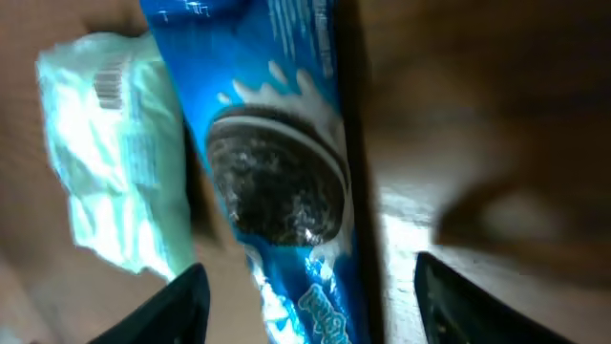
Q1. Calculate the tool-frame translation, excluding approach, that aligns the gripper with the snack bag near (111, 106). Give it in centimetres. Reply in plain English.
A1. Go 8.1 cm left and 4.2 cm up.

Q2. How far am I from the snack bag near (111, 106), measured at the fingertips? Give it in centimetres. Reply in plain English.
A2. About 10.8 cm from the snack bag near (111, 106).

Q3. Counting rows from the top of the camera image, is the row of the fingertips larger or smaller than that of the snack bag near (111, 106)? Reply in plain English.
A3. The row number is larger for the fingertips.

